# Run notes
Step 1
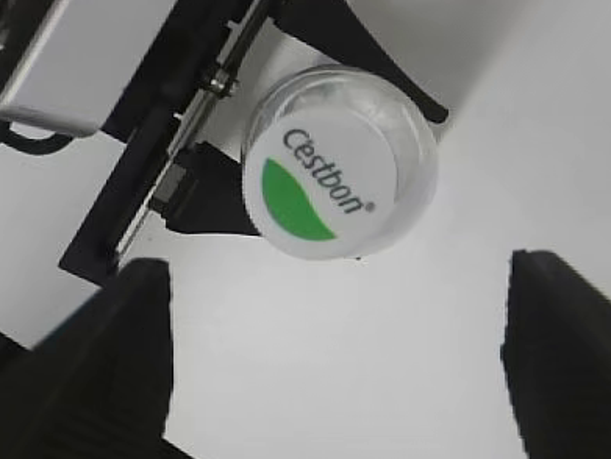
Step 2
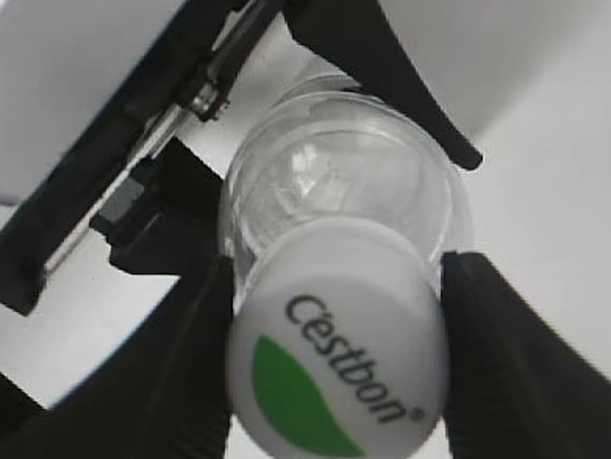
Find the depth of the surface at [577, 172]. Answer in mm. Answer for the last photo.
About 255mm
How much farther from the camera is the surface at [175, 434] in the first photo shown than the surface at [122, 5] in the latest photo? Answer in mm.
258mm
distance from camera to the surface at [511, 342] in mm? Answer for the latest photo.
About 90mm
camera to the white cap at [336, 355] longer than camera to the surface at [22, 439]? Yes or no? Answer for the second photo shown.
Yes
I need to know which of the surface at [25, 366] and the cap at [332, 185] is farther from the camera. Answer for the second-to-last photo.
The cap at [332, 185]
